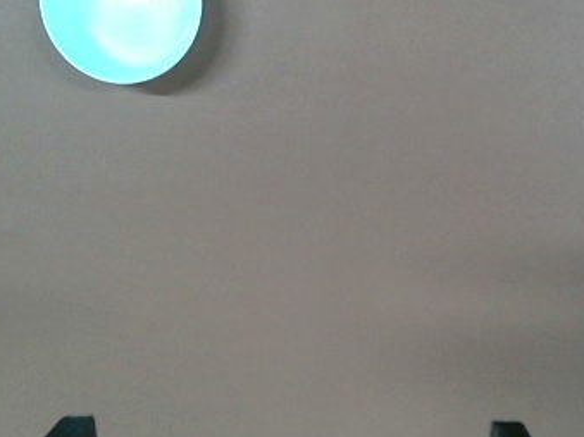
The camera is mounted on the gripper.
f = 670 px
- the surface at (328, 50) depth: 20.8 inches
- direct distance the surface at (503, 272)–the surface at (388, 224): 4.2 inches
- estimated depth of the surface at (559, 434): 22.6 inches
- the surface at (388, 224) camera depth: 21.7 inches
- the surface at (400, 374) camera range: 22.7 inches
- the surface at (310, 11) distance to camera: 20.6 inches
